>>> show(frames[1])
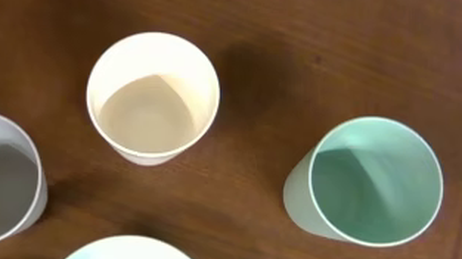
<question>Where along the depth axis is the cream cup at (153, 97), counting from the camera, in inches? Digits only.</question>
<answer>14.3</answer>
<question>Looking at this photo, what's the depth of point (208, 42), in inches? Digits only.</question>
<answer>15.4</answer>
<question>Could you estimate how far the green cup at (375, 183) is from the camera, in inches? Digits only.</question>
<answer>14.1</answer>
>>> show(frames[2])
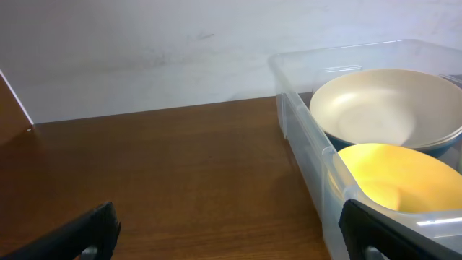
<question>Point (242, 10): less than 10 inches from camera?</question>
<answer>no</answer>
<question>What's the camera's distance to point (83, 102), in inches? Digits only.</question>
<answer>24.9</answer>
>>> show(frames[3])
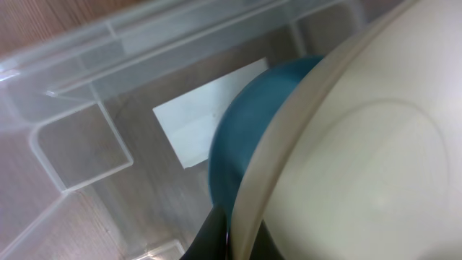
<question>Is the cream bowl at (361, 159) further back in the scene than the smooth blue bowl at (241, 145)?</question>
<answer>no</answer>
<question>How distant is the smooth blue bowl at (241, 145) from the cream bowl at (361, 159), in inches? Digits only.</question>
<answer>3.9</answer>
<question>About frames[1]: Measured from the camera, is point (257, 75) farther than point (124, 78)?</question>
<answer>yes</answer>
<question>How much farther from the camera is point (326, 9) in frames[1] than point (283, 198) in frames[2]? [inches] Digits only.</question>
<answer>3.8</answer>
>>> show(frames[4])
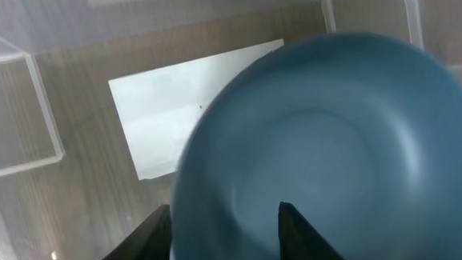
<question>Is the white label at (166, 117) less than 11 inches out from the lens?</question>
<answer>yes</answer>
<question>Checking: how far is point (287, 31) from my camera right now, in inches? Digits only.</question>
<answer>7.7</answer>
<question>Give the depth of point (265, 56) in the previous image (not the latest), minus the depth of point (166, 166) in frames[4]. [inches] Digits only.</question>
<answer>2.6</answer>
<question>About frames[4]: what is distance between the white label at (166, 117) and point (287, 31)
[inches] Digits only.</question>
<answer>4.3</answer>
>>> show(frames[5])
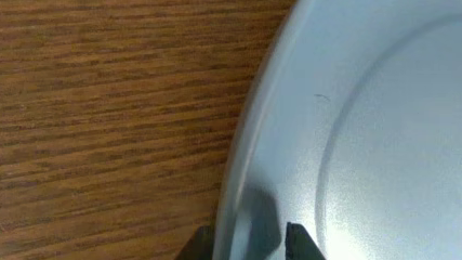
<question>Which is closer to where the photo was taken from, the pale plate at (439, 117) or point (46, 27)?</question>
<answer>point (46, 27)</answer>
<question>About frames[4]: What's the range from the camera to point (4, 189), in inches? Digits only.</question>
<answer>6.4</answer>
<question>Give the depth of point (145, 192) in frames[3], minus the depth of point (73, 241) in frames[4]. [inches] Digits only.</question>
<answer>2.9</answer>
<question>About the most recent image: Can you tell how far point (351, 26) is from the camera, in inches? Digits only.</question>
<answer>3.6</answer>
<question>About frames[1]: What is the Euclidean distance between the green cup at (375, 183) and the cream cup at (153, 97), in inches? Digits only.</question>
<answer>6.7</answer>
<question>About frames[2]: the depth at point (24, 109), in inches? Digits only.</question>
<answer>25.2</answer>
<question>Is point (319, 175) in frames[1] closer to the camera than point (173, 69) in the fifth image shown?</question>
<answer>no</answer>
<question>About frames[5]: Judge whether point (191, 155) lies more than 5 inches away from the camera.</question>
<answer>no</answer>
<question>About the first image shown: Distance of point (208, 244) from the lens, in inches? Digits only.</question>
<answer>13.7</answer>
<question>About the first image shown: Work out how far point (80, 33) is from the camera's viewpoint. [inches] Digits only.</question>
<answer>14.7</answer>
